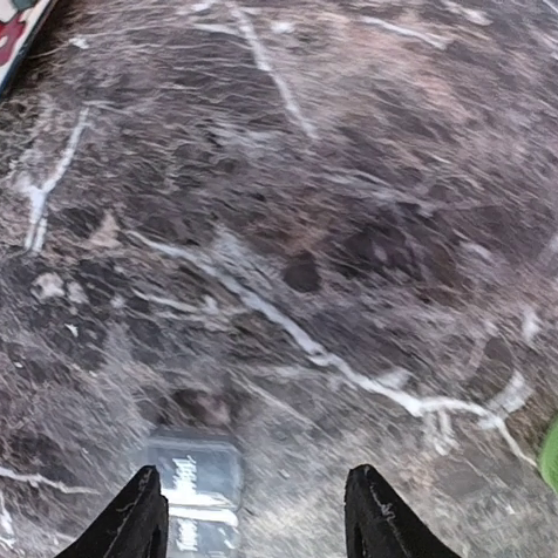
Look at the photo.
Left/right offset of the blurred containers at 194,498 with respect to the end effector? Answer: 2.4 centimetres to the left
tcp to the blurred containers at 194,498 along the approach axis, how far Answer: 2.7 centimetres
